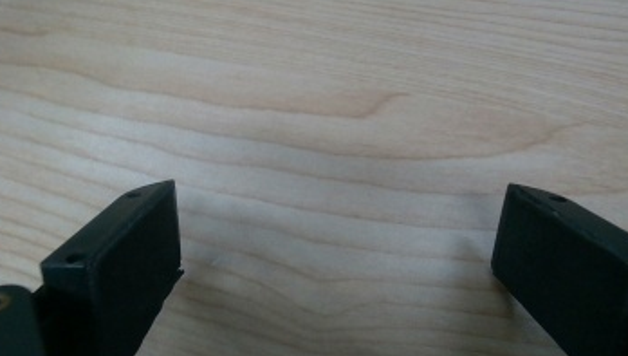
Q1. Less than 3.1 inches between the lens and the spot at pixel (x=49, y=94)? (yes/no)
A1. No

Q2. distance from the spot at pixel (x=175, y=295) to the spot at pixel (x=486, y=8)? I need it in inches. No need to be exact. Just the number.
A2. 6

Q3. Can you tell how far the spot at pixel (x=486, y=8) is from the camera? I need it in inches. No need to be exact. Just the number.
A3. 6

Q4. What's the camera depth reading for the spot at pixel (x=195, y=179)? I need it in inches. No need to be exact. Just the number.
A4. 5

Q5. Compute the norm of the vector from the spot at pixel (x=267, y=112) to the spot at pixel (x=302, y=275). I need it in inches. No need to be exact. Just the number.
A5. 2

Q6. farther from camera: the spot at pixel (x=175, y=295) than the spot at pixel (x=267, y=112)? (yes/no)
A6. No

